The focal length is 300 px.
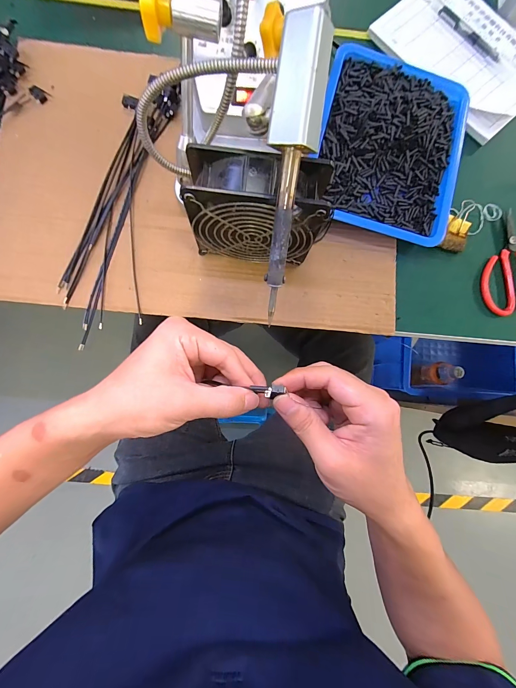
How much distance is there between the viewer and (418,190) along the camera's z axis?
35.7 cm

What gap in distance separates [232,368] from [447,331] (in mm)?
313

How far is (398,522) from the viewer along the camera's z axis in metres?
0.229

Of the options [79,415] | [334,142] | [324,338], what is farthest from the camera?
[324,338]

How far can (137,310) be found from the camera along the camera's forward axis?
13.02 inches

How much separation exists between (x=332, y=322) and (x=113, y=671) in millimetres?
341

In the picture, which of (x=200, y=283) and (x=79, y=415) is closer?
(x=79, y=415)

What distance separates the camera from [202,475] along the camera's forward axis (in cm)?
45.8

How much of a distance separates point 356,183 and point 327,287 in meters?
0.127

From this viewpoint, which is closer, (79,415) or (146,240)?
(79,415)

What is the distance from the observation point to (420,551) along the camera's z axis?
0.799ft

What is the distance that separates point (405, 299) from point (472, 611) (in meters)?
0.328

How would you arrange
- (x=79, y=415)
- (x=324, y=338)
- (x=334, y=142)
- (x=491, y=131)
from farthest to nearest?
(x=324, y=338), (x=491, y=131), (x=334, y=142), (x=79, y=415)

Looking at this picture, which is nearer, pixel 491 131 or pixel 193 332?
pixel 193 332

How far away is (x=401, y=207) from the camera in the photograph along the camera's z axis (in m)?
0.355

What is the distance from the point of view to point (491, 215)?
14.55 inches

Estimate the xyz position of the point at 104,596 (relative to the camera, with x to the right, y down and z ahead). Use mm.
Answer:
(-127, 208, 245)

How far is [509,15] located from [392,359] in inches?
26.14

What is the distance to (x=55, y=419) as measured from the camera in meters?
0.207

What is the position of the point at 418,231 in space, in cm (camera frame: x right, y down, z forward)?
(18.7, -13.1, 34.7)

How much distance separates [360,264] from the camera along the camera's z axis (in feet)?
1.162

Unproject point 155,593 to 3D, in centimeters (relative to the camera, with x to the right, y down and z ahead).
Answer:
(-9.0, 22.0, 26.3)

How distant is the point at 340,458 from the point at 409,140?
0.368 meters
